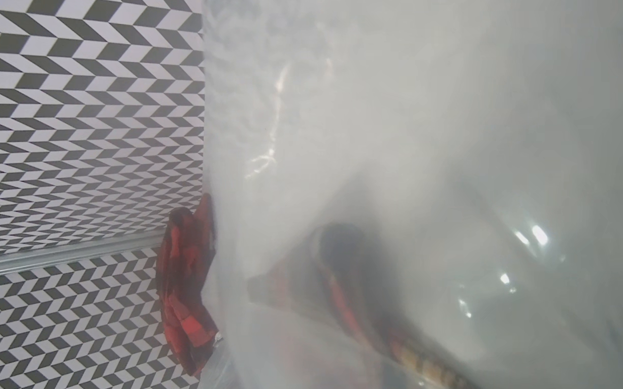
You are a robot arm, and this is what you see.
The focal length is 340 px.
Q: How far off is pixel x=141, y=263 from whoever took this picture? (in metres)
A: Looks like 0.863 m.
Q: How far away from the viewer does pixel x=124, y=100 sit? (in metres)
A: That's 0.446 m.
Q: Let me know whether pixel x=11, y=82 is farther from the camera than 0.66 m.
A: No
